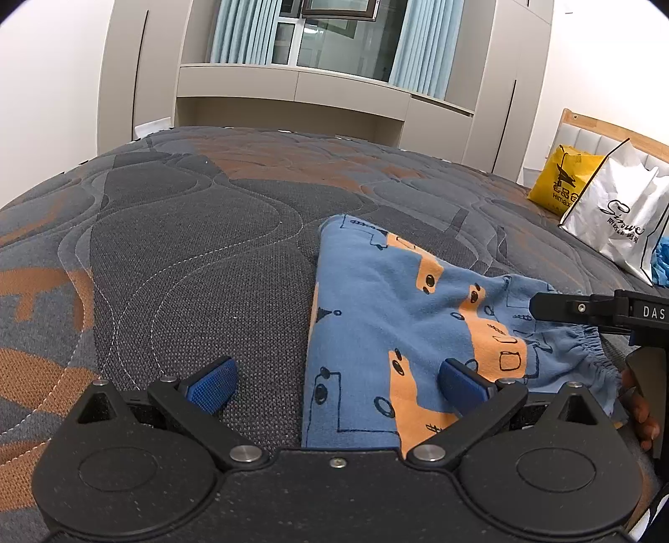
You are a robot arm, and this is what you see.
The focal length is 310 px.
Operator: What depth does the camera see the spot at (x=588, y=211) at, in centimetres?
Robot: Looking through the camera, the spot at (x=588, y=211) is about 65.2 centimetres away.
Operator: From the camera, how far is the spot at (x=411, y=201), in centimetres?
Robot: From where the picture was taken, the spot at (x=411, y=201) is about 52.9 centimetres away.
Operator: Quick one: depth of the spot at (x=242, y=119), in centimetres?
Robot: The spot at (x=242, y=119) lies at roughly 175.5 centimetres from the camera.
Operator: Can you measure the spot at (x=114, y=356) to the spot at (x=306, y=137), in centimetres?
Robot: The straight-line distance between the spot at (x=114, y=356) and the spot at (x=306, y=137) is 115.4 centimetres.
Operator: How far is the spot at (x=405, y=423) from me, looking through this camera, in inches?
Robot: The distance between the lens and the spot at (x=405, y=423) is 4.4 inches.
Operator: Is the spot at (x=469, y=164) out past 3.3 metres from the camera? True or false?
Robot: False.
